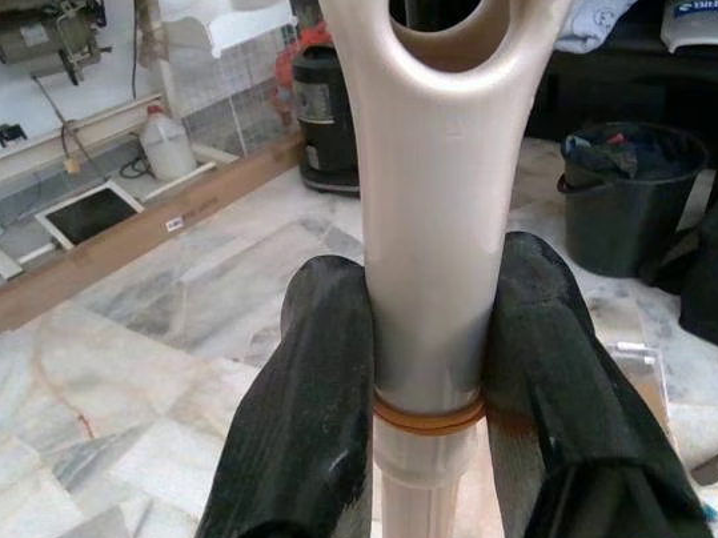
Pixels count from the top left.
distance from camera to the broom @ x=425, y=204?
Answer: The distance between the lens and the broom @ x=425, y=204 is 6.9 cm.
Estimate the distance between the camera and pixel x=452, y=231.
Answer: The z-distance from the camera to pixel x=452, y=231 is 7.1 cm.
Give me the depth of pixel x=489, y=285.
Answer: The estimated depth of pixel x=489, y=285 from the camera is 8.0 cm.
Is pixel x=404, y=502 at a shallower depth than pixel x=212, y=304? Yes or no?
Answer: Yes.
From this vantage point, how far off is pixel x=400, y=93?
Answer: Pixel x=400, y=93 has a depth from the camera of 6.1 cm.
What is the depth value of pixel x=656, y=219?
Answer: The photo places pixel x=656, y=219 at a depth of 107.7 cm.
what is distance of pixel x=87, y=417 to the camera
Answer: Judging by eye, pixel x=87, y=417 is 110.7 cm from the camera.
